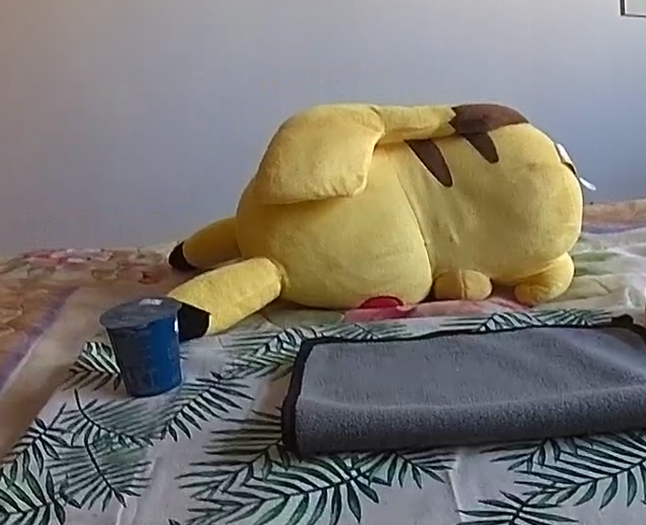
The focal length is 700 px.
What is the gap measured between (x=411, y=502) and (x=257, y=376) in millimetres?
218

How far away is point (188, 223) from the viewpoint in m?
1.830

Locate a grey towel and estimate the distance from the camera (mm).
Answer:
(484, 388), 484 mm

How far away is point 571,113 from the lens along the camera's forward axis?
5.542ft

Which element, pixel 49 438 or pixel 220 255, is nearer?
pixel 49 438

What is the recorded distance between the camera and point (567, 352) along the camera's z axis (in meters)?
0.519

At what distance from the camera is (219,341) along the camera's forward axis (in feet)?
2.116

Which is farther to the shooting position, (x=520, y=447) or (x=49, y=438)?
(x=49, y=438)

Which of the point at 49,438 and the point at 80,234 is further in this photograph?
the point at 80,234

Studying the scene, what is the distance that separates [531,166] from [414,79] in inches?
40.58

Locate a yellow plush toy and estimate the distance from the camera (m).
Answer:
(400,219), 0.728 m

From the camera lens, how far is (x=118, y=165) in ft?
5.874

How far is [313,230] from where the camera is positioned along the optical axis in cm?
71.2

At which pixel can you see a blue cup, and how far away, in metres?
(145, 346), 0.535 metres

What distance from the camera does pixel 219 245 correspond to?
884 mm

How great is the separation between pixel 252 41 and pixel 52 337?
1.162 m

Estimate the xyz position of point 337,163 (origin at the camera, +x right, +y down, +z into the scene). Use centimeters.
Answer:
(1.3, -10.1, 70.8)

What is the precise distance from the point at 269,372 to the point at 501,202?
0.322 meters

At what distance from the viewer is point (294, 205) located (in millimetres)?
711

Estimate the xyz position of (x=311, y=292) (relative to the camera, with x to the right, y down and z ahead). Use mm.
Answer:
(-12, 31, 723)
